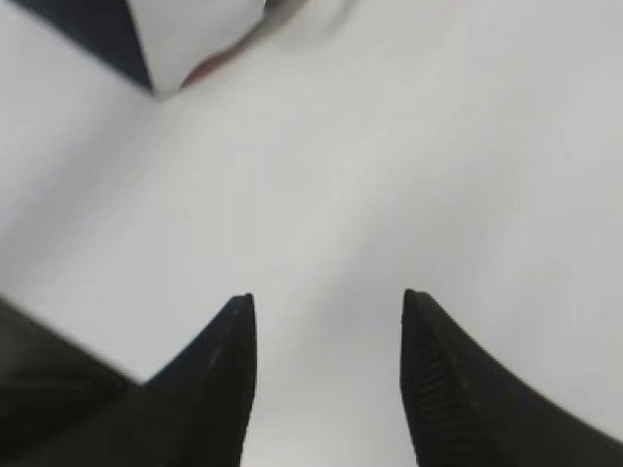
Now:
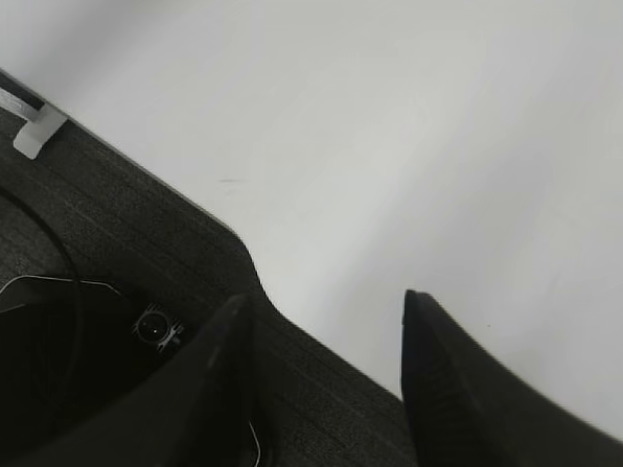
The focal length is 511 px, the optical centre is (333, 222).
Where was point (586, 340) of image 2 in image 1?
out of view
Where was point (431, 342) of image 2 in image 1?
on the gripper
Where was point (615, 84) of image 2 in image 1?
[589, 262]
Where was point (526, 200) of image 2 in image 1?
hidden
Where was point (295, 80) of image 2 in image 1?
[262, 288]
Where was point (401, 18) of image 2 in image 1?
[367, 209]
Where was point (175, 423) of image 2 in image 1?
on the gripper
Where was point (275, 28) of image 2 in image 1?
[238, 231]
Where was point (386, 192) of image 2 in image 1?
[370, 411]
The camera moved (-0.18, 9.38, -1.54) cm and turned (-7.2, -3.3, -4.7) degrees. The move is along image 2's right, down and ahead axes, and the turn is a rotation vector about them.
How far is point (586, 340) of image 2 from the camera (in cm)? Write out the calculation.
In image 1: out of view, so can't triangulate
Depth: about 30.7 cm
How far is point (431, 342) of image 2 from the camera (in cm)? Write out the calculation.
In image 1: it moves with the camera, so can't triangulate
Depth: about 9.5 cm
